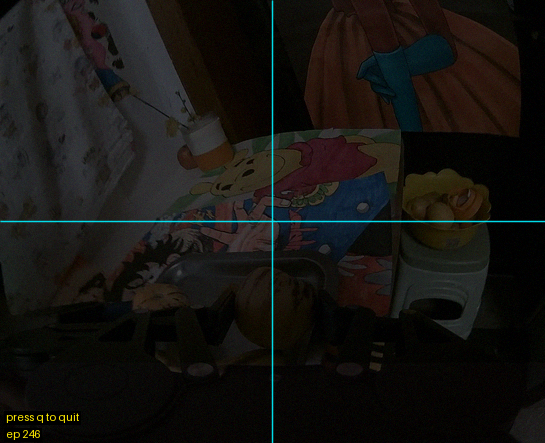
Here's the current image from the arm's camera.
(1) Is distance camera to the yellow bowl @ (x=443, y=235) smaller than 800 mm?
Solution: Yes
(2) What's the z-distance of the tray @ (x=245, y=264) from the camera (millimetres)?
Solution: 237
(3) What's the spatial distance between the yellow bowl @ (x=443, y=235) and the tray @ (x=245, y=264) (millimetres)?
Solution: 394
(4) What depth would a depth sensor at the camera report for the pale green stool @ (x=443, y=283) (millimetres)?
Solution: 473
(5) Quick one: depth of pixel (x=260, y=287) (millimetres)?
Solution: 122
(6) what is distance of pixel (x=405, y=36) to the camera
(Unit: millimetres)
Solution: 381
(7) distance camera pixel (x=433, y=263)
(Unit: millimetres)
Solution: 464
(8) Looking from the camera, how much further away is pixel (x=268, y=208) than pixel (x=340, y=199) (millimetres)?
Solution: 46
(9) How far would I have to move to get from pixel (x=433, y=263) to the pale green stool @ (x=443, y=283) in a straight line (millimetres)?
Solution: 62
